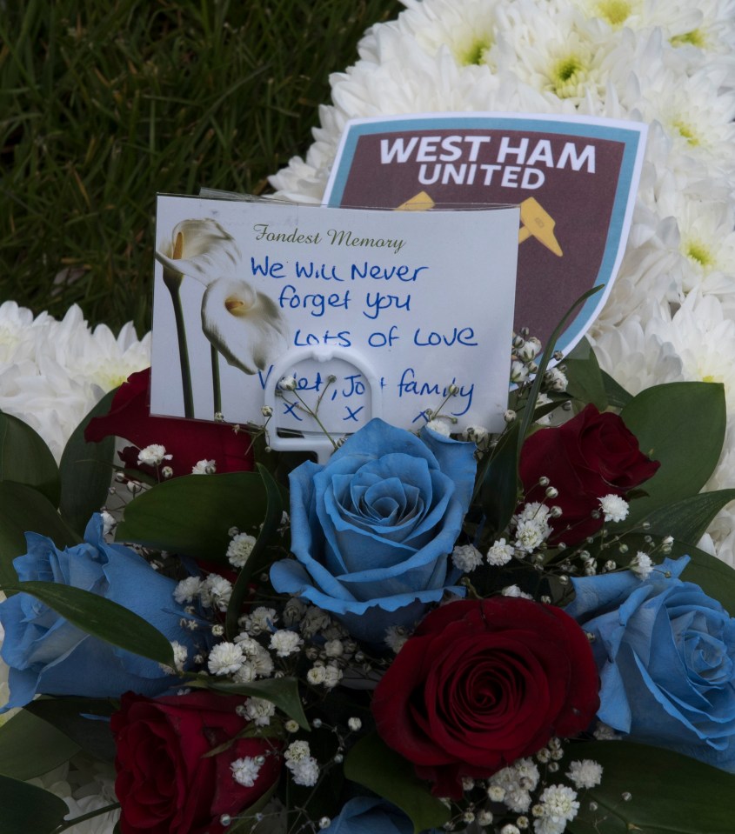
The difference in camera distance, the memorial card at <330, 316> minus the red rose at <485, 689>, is seven centimetres.
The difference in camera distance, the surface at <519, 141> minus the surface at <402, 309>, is eleven centimetres.
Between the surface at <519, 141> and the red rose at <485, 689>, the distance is twenty-four centimetres.
